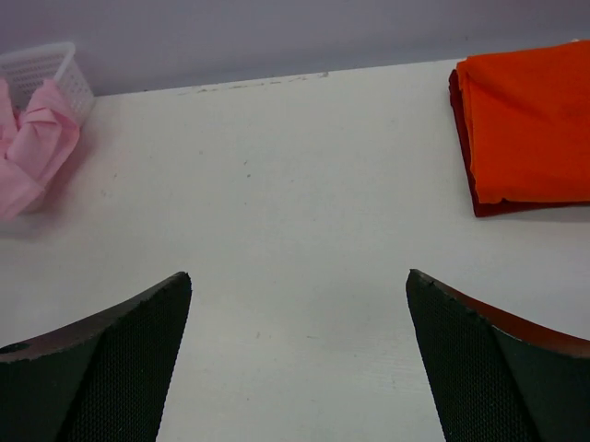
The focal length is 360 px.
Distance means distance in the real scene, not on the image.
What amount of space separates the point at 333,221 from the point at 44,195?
53.5 cm

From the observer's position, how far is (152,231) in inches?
21.05

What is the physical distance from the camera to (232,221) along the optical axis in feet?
1.652

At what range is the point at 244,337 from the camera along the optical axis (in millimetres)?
420

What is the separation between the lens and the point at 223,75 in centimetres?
66.9

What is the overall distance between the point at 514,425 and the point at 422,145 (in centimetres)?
44.3

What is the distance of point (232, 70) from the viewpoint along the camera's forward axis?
0.655 meters

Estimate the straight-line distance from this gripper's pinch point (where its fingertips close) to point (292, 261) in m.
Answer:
0.303

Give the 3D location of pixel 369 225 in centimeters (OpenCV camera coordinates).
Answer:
(8.2, -0.2, 44.6)

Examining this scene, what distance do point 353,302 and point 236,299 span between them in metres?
0.144

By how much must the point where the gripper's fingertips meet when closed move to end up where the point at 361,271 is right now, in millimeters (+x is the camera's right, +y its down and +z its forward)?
(70, 33, 271)

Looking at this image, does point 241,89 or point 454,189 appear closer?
point 454,189

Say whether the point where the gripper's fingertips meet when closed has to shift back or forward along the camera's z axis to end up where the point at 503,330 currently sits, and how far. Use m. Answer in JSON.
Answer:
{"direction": "back", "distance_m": 0.063}

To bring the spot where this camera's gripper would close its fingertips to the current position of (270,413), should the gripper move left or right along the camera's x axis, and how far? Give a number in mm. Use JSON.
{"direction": "left", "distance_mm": 32}

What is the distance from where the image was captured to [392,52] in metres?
0.576

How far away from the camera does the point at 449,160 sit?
1.496ft

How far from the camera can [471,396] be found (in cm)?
9.6

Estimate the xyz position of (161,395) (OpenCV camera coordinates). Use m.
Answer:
(-0.047, 0.056, 0.120)

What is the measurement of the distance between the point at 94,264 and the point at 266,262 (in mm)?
275

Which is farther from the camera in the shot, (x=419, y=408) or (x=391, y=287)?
(x=391, y=287)

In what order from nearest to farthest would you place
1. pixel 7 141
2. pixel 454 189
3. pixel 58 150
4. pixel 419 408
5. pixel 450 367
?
pixel 450 367, pixel 419 408, pixel 454 189, pixel 58 150, pixel 7 141

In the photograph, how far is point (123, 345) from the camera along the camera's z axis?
0.093 meters

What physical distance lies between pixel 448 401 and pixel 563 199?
334 mm

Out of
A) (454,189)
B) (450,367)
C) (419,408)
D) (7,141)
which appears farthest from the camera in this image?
(7,141)

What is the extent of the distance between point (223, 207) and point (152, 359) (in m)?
0.420

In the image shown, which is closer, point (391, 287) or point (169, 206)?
point (391, 287)

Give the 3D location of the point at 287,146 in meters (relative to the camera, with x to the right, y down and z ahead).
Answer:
(-0.023, -0.119, 0.541)
